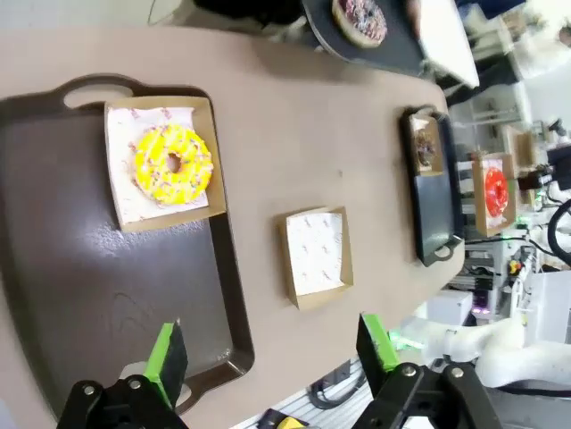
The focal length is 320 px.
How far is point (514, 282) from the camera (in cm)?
202.7
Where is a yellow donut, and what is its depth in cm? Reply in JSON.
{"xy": [175, 142], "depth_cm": 34.3}
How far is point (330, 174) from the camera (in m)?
0.57
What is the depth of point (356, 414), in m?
0.83
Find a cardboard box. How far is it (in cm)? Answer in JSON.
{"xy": [483, 227], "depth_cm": 52.0}
